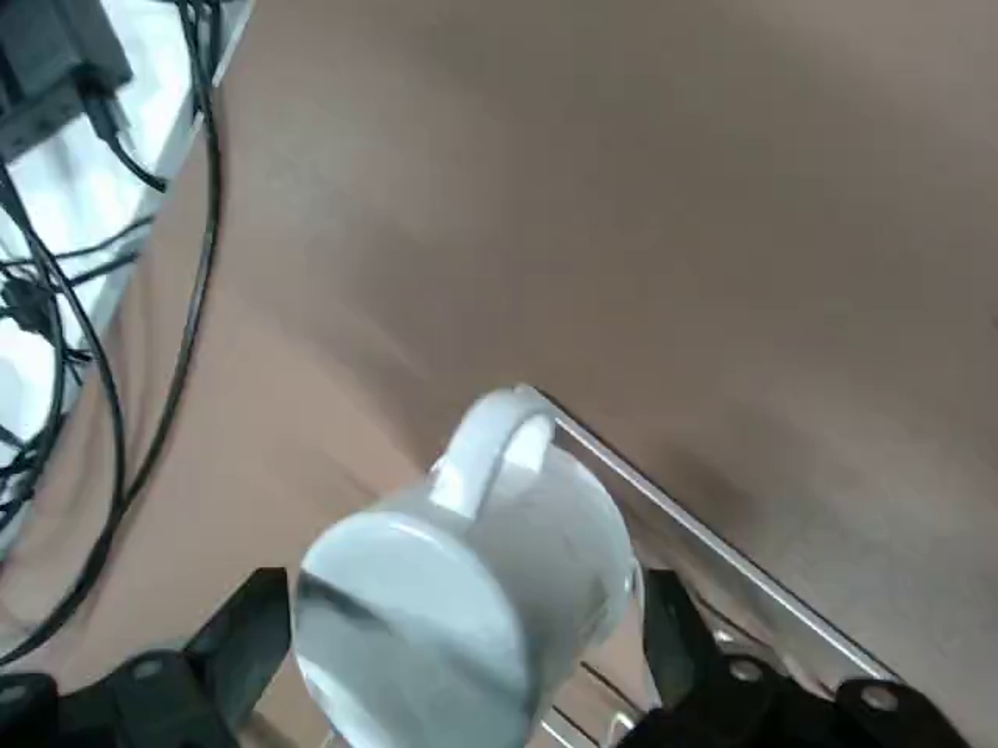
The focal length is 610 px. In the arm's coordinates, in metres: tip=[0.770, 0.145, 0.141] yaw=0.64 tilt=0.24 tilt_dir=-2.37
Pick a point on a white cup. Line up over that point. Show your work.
White cup: pixel (468, 586)
Where the gripper would land: (469, 578)
Offset right in the image ≈ 0.005 m
Offset up in the image ≈ 0.007 m
Image right, in the arm's axes = (cos(yaw), sin(yaw)) = (cos(0.64), sin(0.64)) = (0.802, 0.597)
Image up, in the arm's axes = (-sin(yaw), cos(yaw)) = (-0.597, 0.802)
Move = offset right × image right + offset up × image up = 0.005 × (0.802, 0.597) + 0.007 × (-0.597, 0.802) = (0.000, 0.009) m
Target = tip + move = (0.770, 0.145) + (0.000, 0.009) = (0.770, 0.154) m
Length of the move = √(0.000² + 0.009²) = 0.009 m
Lined up before moving (within 0.02 m)? 0.009 < 0.02, so yes
